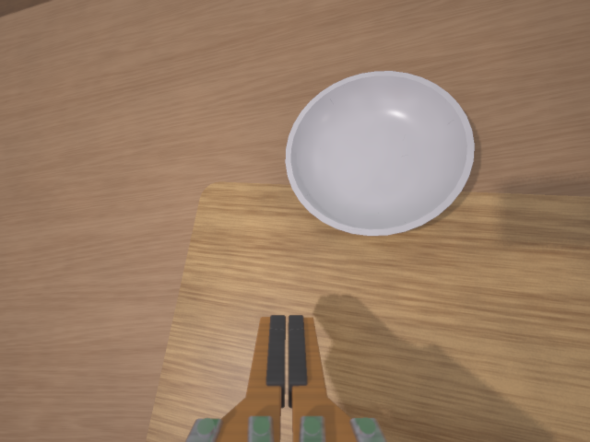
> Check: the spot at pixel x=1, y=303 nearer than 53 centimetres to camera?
Yes
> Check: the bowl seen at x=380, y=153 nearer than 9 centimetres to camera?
No
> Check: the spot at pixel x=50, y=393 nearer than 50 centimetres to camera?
Yes
